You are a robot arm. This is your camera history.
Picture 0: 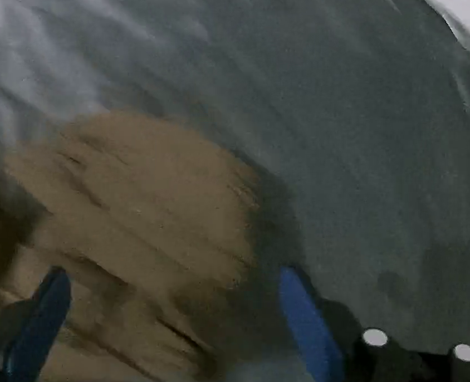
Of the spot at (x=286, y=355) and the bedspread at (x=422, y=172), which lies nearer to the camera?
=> The spot at (x=286, y=355)
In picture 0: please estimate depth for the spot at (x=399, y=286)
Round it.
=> About 29 cm
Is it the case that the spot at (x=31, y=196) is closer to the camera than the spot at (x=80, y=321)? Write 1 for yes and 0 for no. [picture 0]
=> 0
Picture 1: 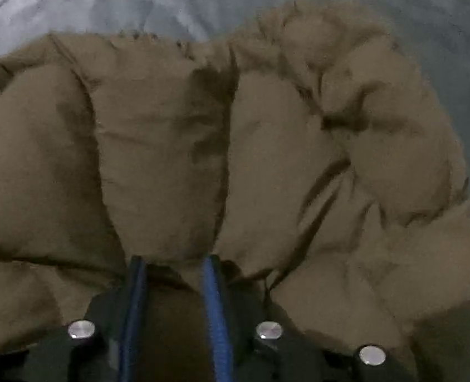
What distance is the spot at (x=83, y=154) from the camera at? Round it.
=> About 14 cm
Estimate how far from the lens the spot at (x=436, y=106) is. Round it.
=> About 14 cm
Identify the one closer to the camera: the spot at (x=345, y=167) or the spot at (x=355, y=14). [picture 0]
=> The spot at (x=345, y=167)
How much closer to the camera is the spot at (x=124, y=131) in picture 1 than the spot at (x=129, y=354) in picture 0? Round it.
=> 7 cm
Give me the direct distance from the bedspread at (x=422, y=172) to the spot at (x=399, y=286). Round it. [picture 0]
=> About 15 cm
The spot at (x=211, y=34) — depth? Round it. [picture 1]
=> About 39 cm
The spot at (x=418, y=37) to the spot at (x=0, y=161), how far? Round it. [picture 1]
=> About 53 cm
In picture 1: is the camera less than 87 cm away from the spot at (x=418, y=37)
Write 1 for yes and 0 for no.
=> 1
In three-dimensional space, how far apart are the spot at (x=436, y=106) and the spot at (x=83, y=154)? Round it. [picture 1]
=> About 17 cm
